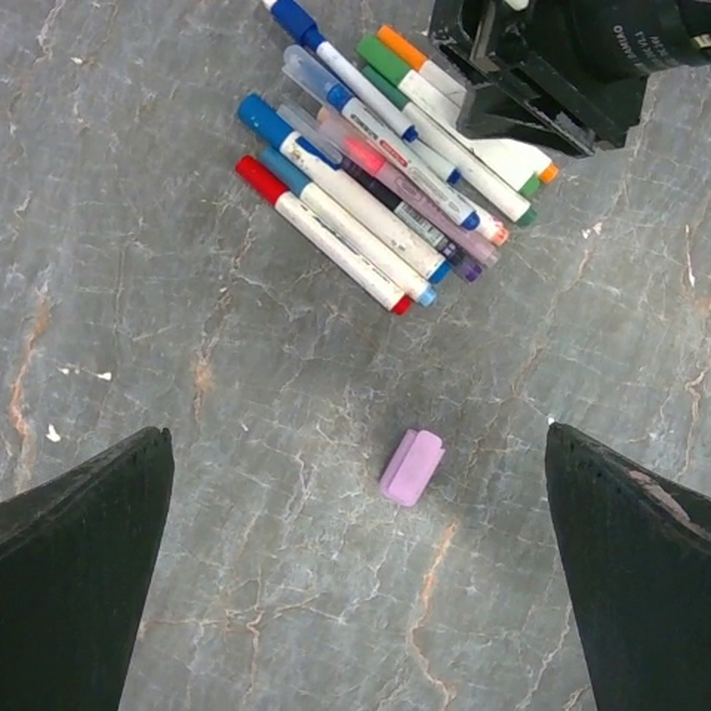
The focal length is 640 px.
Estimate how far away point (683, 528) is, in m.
0.086
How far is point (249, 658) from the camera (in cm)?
38.0
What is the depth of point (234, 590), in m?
0.377
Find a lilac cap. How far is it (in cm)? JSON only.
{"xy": [416, 458], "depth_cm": 35.0}
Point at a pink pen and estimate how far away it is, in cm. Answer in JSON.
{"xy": [338, 132], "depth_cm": 33.7}
